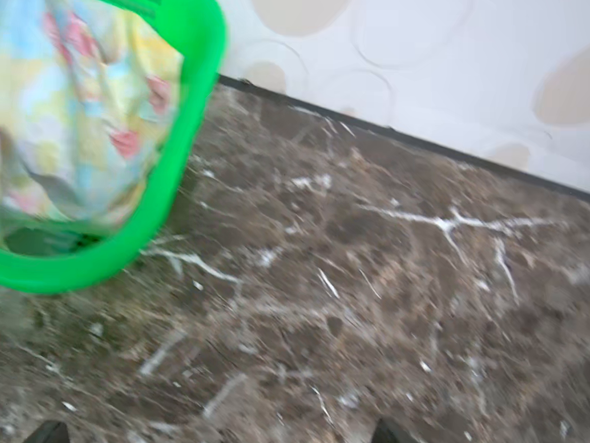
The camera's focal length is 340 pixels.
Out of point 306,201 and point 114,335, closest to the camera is point 114,335.
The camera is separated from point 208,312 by 26 cm.
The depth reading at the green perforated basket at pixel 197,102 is 22 cm.
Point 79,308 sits 22 cm from the camera.
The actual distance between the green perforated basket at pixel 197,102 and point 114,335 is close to 16 cm.
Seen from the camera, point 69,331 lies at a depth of 21 cm.
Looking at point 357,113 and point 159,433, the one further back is point 357,113.
